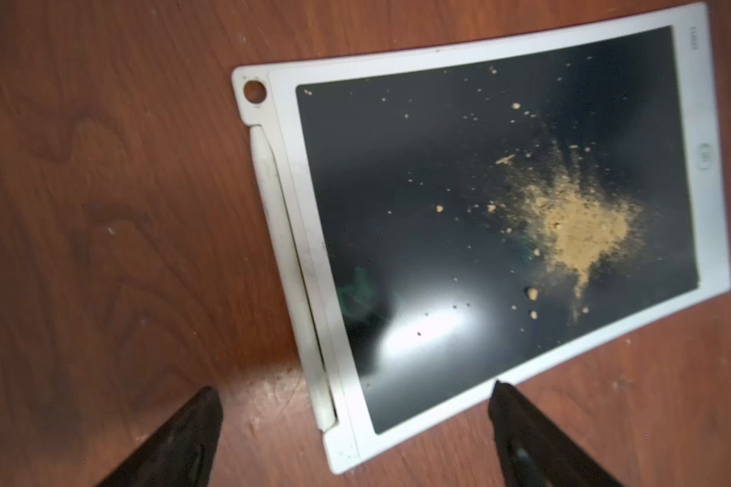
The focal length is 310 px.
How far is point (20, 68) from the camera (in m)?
0.10
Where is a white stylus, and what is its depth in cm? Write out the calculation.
Pixel: (287, 272)
Edges: (255, 125), (328, 430)
Size in the image = sqrt((328 - 255)^2 + (430 - 125)^2) = 314 px
True size: about 12.3 cm
Depth = focal length * true size / size in the image = 310 * 12.3 / 314 = 12.1 cm
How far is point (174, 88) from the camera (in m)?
0.11
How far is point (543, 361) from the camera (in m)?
0.16
